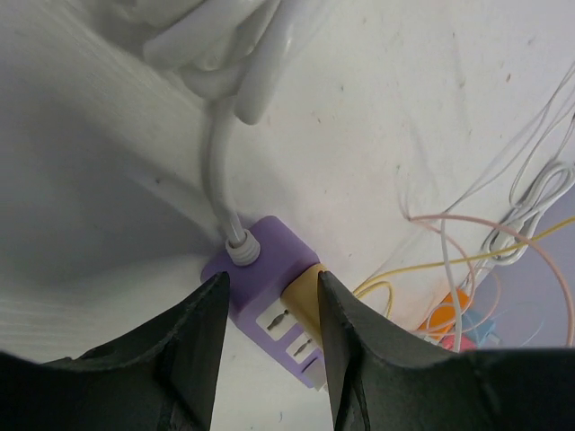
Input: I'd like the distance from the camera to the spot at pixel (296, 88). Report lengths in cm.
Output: It's about 14.2 cm away.
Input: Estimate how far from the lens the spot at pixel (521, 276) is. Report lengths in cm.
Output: It's roughly 71.0 cm from the lens.
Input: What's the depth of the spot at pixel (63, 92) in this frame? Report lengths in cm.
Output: Roughly 9.3 cm from the viewpoint.
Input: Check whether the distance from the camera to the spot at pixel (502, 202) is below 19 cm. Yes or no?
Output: no
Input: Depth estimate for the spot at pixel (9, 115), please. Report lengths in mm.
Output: 88 mm, roughly.
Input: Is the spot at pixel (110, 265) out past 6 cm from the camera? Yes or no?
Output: yes
